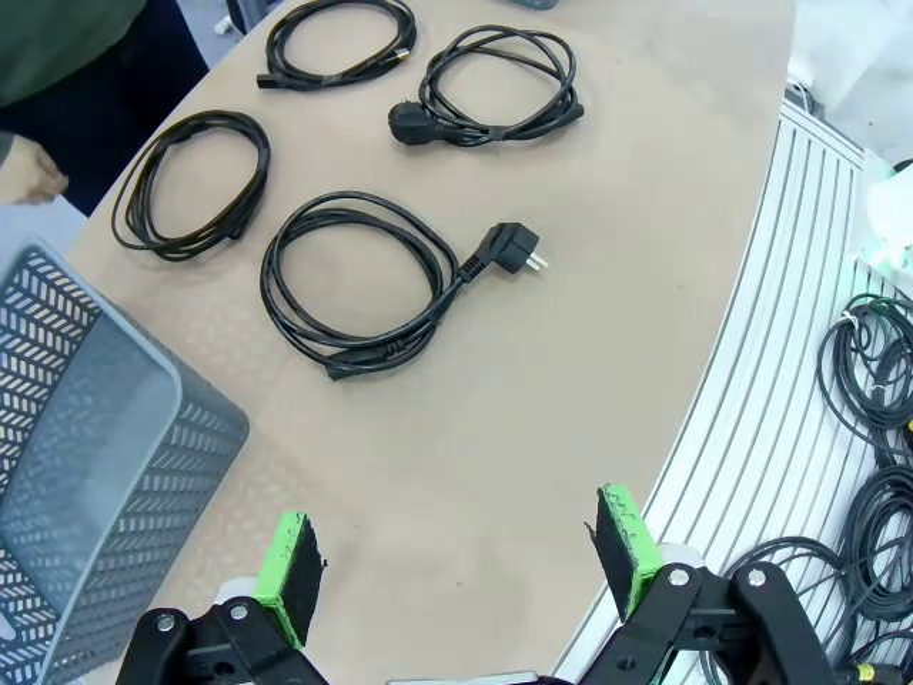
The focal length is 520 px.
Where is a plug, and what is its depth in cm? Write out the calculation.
Position in the image: (508, 243)
Edge pixels: (496, 224), (504, 269)
Size in pixels = √((504 − 496)² + (269 − 224)²) = 46 px
Physical size ≈ 3.6 cm
Distance from the camera = focal length × physical size ÷ size in pixels = 520 × 3.6 ÷ 46 = 40.7 cm
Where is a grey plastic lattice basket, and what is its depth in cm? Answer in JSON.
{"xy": [119, 441], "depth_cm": 37.8}
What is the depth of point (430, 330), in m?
0.39
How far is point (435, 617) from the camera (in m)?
0.35
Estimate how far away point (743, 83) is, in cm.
47.7
